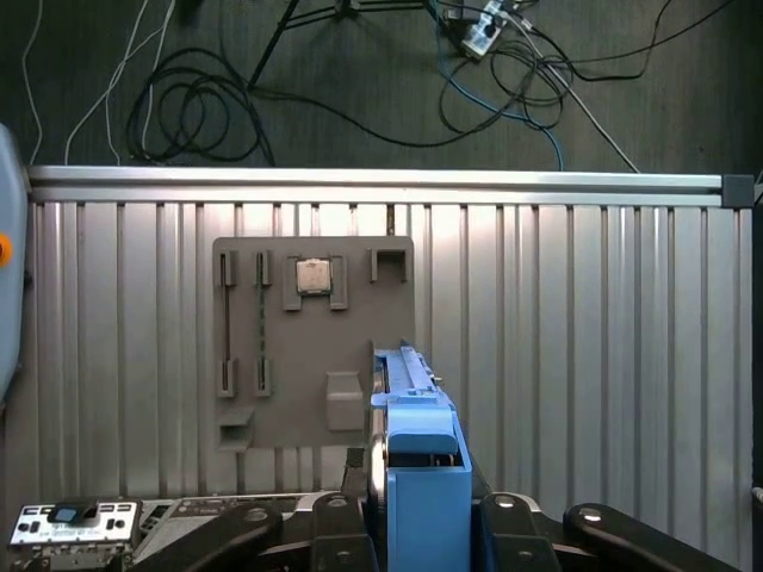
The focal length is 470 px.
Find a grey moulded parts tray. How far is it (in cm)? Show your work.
Position in the image: (305, 306)
Opposite edges: (312, 238), (312, 445)
Size in pixels = 445 - 238 = 207 px
Real size ≈ 21.4 cm
Depth = focal length * real size / size in pixels = 470 * 21.4 / 207 = 48.6 cm
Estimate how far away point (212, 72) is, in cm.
132.0
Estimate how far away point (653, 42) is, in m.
1.427
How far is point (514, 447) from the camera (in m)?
0.515
